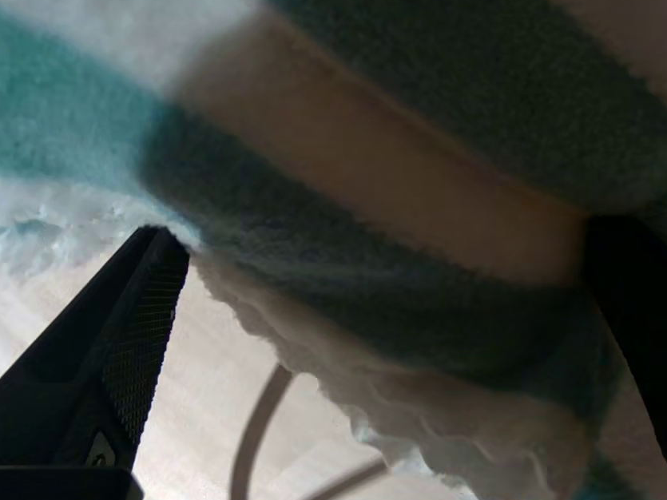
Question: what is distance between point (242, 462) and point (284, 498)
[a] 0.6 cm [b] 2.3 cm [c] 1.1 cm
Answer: b

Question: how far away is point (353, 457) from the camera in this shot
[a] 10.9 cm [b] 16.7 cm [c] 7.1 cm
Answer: b

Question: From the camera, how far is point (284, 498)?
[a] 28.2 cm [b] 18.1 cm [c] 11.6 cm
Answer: b

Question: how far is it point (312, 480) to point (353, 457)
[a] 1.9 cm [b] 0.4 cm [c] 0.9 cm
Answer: a

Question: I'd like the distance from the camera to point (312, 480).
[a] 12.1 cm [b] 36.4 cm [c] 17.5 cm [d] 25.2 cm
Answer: c

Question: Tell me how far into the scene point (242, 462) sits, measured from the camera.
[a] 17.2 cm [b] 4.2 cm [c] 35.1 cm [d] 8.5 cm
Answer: a

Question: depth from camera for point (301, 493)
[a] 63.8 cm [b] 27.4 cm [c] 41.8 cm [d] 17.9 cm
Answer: d

